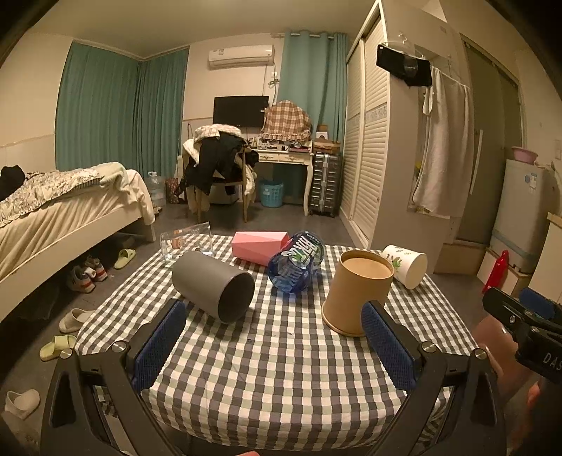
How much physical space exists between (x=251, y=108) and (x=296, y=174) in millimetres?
1047

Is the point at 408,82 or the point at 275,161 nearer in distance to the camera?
the point at 408,82

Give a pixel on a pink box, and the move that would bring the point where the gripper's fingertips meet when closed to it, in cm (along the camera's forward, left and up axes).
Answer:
(258,246), offset (24.1, 2.5, 2.5)

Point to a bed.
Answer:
[53, 218]

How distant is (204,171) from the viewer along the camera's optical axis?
1572 mm

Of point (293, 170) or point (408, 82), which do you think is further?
point (293, 170)

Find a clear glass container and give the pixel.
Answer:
[184, 242]

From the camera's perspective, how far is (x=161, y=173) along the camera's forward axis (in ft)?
9.643

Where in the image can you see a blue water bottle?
(297,263)

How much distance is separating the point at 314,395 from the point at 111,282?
1.334 meters

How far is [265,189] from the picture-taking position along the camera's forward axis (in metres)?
2.557

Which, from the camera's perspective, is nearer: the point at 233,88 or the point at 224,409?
the point at 224,409

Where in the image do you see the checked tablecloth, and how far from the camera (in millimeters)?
[281,368], 199 millimeters

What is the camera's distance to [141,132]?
2716 mm

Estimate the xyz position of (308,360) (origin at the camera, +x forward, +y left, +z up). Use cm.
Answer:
(21.0, -3.9, -13.2)

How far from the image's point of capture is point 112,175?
100.0 centimetres

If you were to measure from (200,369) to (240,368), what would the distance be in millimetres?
41

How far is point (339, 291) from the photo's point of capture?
0.246 meters

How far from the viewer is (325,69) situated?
2.047 metres

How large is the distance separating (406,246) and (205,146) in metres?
1.632

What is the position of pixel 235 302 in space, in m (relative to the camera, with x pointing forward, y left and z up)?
(0.282, 0.051, -0.084)

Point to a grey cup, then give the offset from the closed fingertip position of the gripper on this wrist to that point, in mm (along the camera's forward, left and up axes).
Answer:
[214, 286], offset (102, 65, -17)

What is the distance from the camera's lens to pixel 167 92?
2.437m
